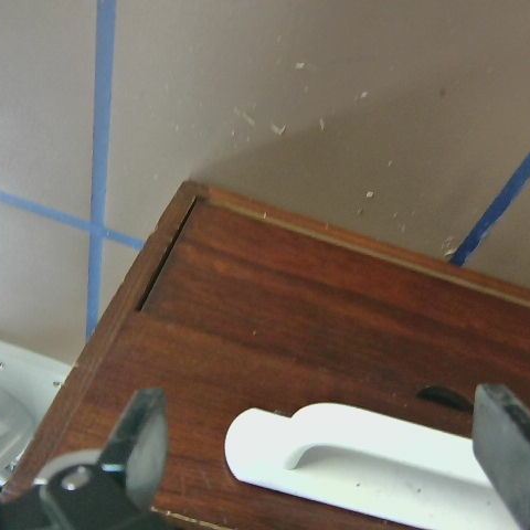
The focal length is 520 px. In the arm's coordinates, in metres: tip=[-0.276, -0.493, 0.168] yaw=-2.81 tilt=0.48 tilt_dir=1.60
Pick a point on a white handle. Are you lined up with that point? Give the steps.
White handle: pixel (368, 463)
Where the gripper would land: (352, 146)
Error right in the picture ~ 0.018 m
Error up in the picture ~ -0.050 m
Picture right, in the arm's axes = (cos(yaw), sin(yaw)) = (cos(-2.81), sin(-2.81)) = (-0.946, -0.326)
Picture up, in the arm's axes = (-sin(yaw), cos(yaw)) = (0.326, -0.946)
Move = error right * picture right + error up * picture up = 0.018 * (-0.946, -0.326) + (-0.050) * (0.326, -0.946) = (-0.033, 0.041) m
Target = tip + move = (-0.276, -0.493) + (-0.033, 0.041) = (-0.309, -0.452) m
Length of the move = sqrt((-0.033)**2 + 0.041**2) = 0.053 m
Lined up (within 0.02 m)? 0.053 >= 0.02, so no
